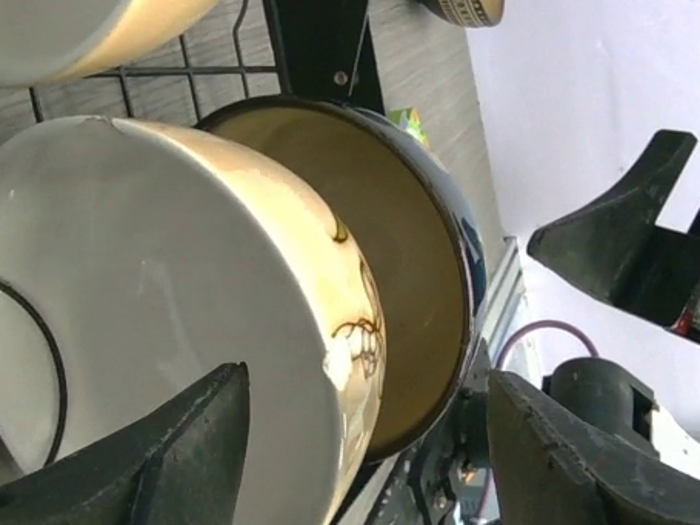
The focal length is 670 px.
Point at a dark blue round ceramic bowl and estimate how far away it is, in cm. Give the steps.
Pixel: (370, 170)
Endpoints: (299, 98), (453, 398)
Apparent size = sqrt((453 - 299)^2 + (398 - 98)^2) = 337 px
True size ≈ 9.7 cm
Depth = focal length * true size / apparent size = 670 * 9.7 / 337 = 19.3 cm
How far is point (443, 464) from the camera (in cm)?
50.3
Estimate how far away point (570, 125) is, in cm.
68.9
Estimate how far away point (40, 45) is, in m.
0.134
